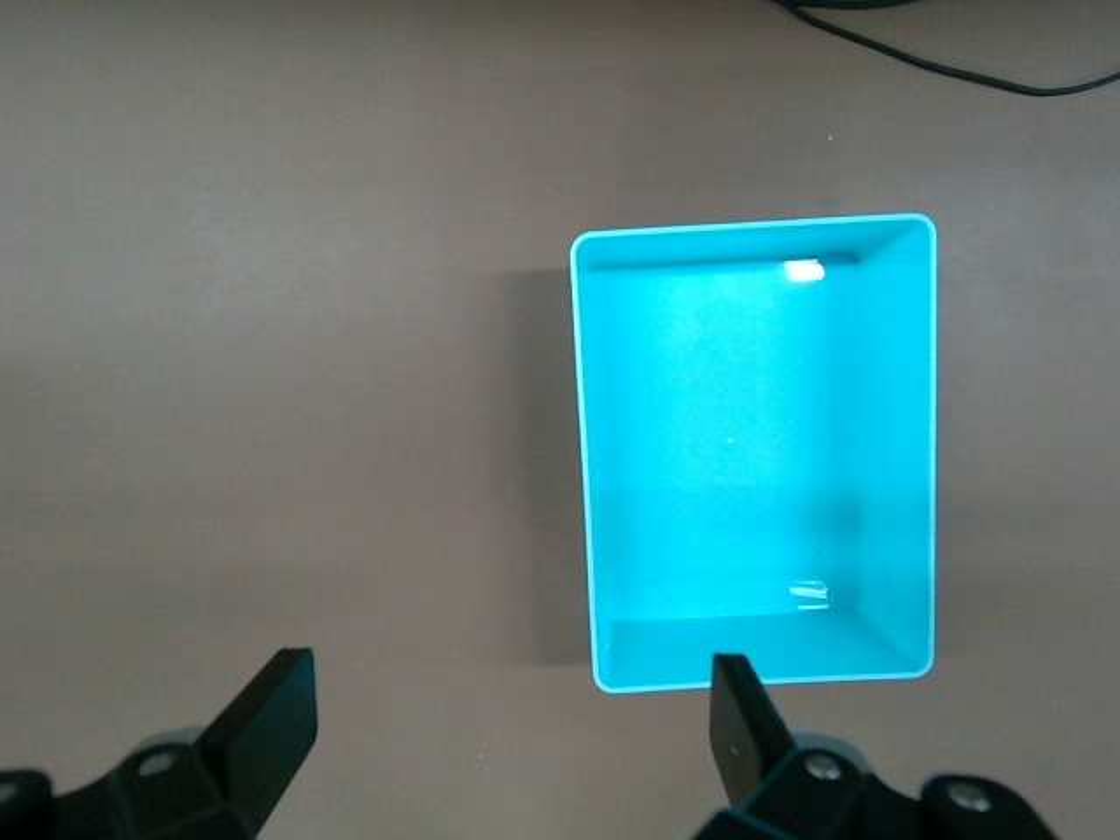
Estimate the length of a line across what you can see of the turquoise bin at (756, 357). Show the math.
Physical size ≈ 25.3 cm
Opposite edges: (583, 462), (932, 444)
Size in the image = √((932 - 583)² + (462 - 444)²) = 349 px
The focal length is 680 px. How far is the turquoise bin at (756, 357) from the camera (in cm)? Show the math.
Distance = focal length · physical size / size in the image = 680 · 25.3 / 349 = 49.3 cm
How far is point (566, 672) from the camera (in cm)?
57.9
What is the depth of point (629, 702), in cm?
58.1
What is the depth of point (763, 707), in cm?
12.2
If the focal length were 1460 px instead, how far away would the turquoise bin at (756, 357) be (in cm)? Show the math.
Distance = focal length · physical size / size in the image = 1460 · 25.3 / 349 = 105.8 cm
